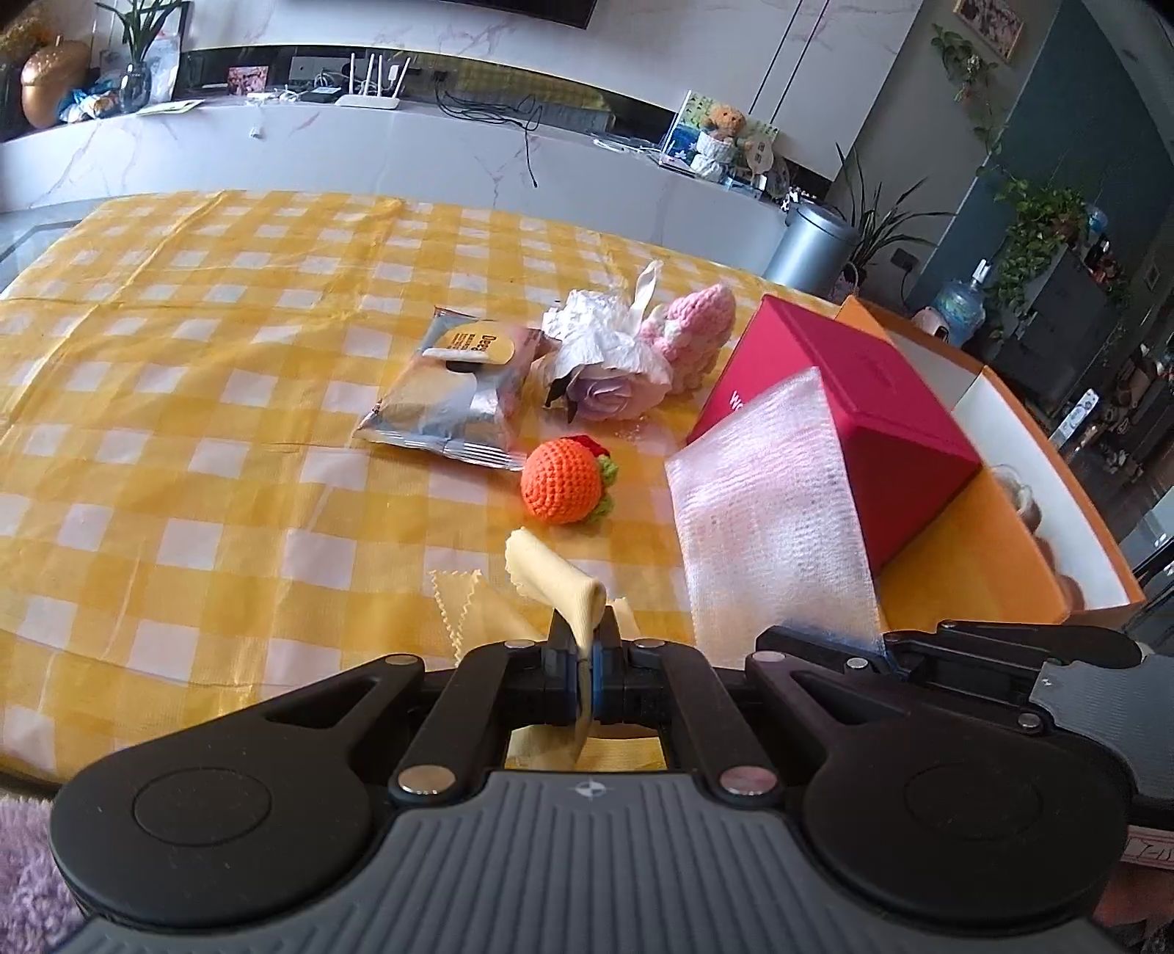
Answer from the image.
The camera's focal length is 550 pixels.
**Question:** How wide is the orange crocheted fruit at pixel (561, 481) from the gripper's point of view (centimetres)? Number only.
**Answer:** 4.7

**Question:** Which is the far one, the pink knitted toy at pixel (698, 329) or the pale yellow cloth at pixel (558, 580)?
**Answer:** pink knitted toy

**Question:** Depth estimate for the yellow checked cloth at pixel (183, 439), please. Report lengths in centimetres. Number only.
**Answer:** 22.6

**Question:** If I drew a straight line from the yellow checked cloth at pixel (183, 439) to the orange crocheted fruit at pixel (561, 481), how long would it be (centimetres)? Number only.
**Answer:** 20.1

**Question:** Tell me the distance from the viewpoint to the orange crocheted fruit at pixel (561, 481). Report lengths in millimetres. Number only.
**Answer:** 252

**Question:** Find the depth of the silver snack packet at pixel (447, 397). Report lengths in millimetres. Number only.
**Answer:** 266

